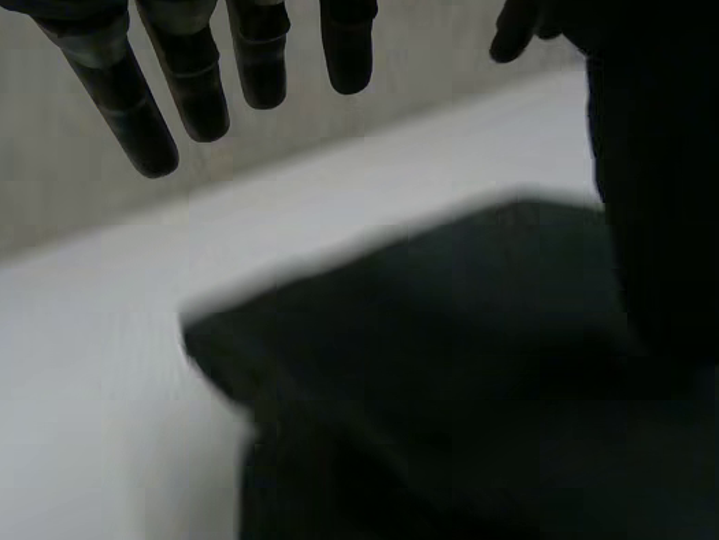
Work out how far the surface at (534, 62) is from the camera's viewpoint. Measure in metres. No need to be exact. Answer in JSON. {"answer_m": 0.89}
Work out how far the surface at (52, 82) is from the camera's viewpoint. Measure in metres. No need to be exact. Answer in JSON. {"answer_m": 0.59}
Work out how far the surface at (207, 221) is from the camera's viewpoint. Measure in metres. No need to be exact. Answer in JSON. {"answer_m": 0.61}
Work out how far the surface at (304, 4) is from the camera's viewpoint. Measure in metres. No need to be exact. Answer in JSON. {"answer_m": 0.69}
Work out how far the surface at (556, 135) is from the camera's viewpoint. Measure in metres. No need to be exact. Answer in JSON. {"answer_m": 0.72}
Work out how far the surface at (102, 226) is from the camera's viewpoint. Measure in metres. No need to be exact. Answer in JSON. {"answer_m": 0.65}
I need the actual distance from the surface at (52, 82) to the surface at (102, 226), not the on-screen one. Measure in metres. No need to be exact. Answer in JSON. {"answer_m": 0.16}
